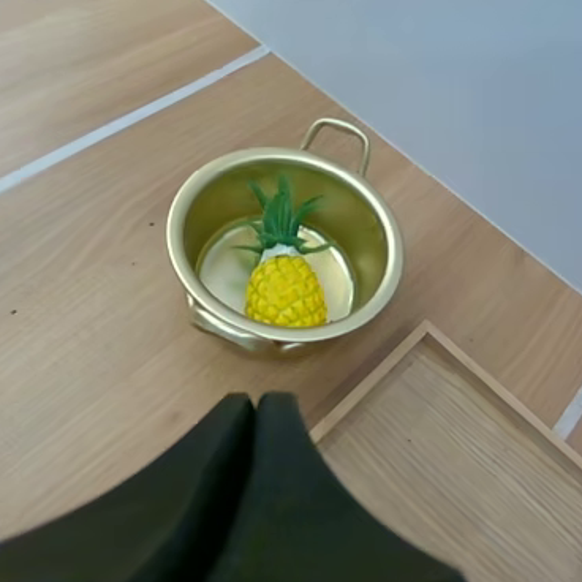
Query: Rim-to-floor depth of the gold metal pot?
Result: 6.9 centimetres
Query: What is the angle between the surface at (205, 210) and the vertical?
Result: 9°
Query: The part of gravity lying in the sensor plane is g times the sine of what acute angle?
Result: 32°
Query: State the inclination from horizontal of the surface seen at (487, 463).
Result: 1°
